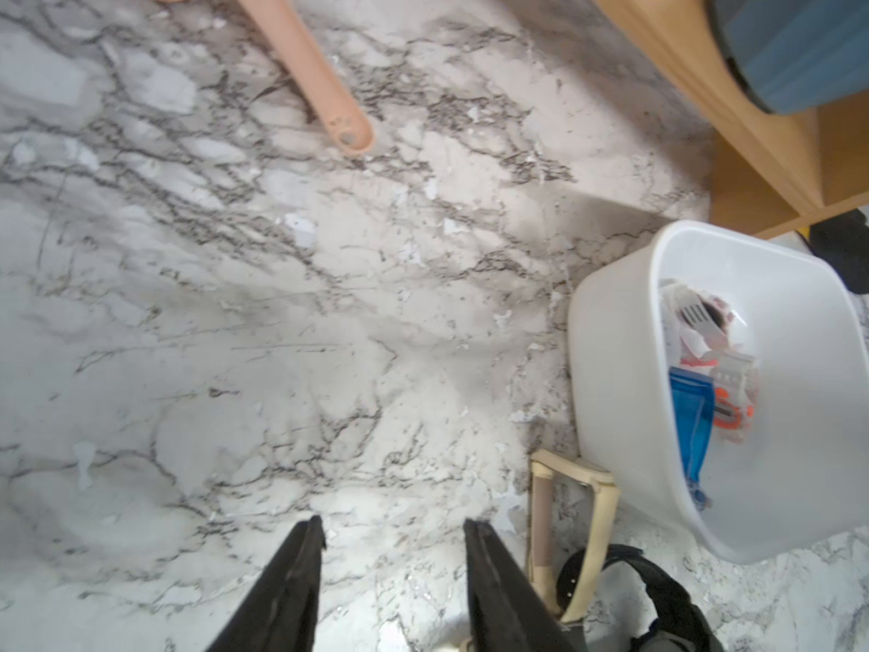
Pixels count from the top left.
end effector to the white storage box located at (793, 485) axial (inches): 4.9
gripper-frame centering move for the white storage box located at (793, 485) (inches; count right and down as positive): 11.3, 4.9
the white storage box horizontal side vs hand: right
